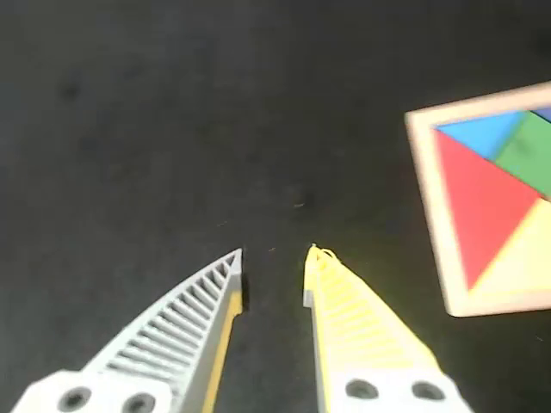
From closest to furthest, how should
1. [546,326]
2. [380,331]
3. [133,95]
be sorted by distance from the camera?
[380,331] < [546,326] < [133,95]

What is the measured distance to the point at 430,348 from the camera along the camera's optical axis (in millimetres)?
233

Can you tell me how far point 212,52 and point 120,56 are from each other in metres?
0.065

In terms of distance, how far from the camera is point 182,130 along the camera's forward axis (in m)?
0.263

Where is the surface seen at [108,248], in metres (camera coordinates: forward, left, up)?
(0.271, 0.109, -0.032)

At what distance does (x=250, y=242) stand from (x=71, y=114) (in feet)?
0.512

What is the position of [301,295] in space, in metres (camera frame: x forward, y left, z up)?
(0.246, -0.022, -0.059)

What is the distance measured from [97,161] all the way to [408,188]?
0.681ft

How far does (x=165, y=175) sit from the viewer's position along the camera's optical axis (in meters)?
0.265

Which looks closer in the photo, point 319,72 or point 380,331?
point 380,331

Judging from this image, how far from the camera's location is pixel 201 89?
0.261 m

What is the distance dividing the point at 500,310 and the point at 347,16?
196 mm

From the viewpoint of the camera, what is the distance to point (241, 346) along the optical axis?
252 millimetres

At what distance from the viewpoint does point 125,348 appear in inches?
3.35

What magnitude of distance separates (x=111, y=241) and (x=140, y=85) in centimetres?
10.9

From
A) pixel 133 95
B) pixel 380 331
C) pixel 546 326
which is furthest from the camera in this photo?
pixel 133 95

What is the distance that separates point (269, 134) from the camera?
0.253 m

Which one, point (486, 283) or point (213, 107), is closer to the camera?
point (486, 283)

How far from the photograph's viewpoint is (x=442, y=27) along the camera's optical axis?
0.236 metres

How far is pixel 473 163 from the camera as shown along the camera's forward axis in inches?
8.90

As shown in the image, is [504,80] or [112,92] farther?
[112,92]

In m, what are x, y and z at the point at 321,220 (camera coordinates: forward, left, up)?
(0.246, -0.035, -0.012)

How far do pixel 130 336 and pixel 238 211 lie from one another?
169mm
